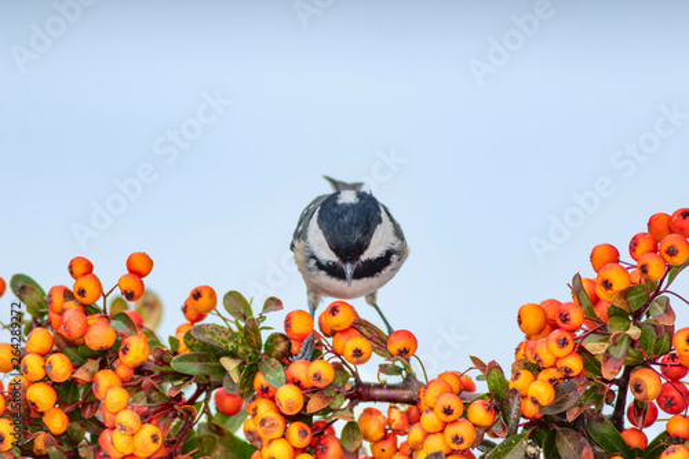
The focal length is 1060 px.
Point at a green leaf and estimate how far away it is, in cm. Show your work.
Pixel: (221, 338)
Endpoints: (193, 327), (248, 350)
Size in the image = √((248 − 193)² + (350 − 327)²) = 60 px
Physical size ≈ 1.7 cm
Distance = focal length × physical size / size in the image = 1060 × 1.7 / 60 = 30.0 cm
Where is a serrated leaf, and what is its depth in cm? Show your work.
Pixel: (199, 364)
Endpoints: (171, 361), (223, 368)
Size in the image = √((223 − 171)² + (368 − 361)²) = 52 px
Physical size ≈ 1.5 cm
Distance = focal length × physical size / size in the image = 1060 × 1.5 / 52 = 30.6 cm
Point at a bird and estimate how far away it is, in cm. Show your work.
Pixel: (347, 247)
Endpoints: (309, 353), (357, 182)
Size in the image = √((357 − 309)² + (353 − 182)²) = 178 px
Physical size ≈ 6.7 cm
Distance = focal length × physical size / size in the image = 1060 × 6.7 / 178 = 39.9 cm
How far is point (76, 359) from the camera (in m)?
0.30
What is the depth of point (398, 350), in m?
0.29
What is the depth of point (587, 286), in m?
0.29
